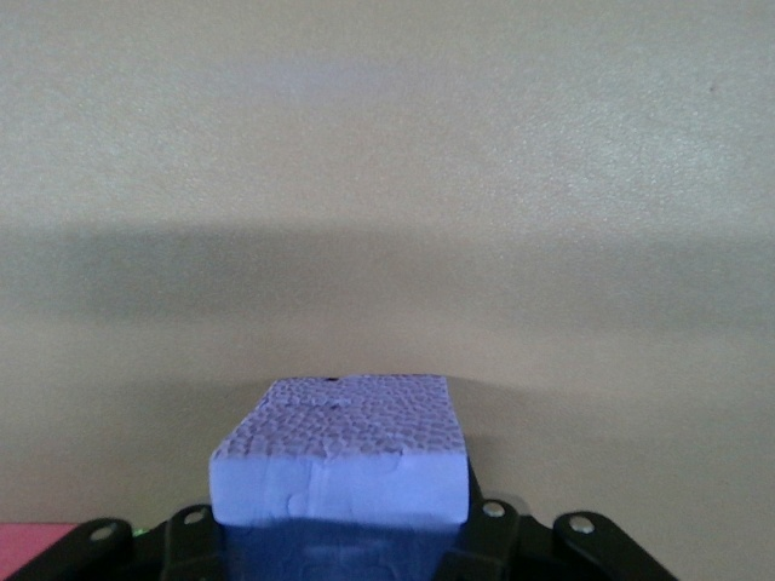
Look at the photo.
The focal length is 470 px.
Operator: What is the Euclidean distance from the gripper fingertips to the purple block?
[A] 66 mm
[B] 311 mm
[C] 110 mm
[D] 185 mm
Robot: A
